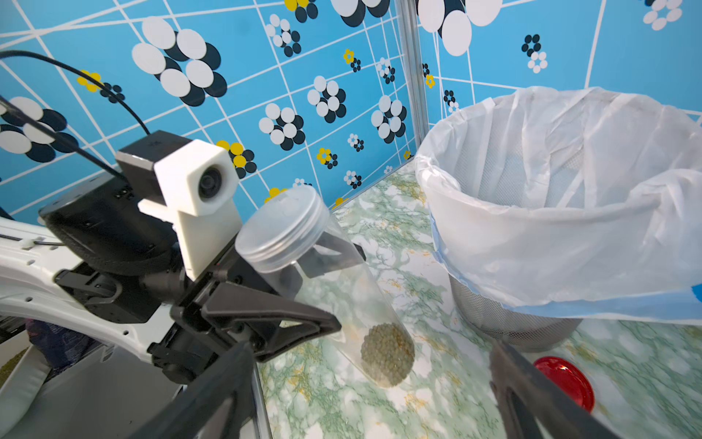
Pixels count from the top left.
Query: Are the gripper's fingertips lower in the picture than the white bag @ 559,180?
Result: yes
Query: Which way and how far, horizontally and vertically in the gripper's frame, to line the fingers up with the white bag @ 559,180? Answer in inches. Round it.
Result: right by 11 inches, down by 1 inch
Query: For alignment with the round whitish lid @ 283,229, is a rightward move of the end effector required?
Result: no
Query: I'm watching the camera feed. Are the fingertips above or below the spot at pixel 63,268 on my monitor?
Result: below
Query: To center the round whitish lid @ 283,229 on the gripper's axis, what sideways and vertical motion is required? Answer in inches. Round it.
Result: left by 2 inches, up by 1 inch
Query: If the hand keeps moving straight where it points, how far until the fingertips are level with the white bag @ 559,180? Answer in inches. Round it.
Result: 11 inches
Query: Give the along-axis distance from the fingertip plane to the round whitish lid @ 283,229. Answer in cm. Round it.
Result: 5 centimetres
